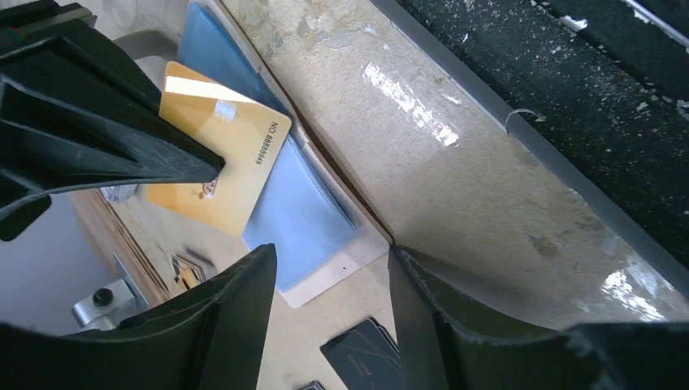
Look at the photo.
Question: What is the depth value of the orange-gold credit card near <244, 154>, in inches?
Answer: Roughly 6.4 in.

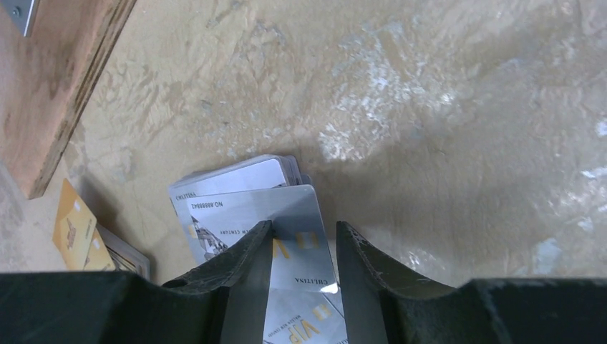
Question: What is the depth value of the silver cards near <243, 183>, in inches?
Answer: Roughly 6.1 in.

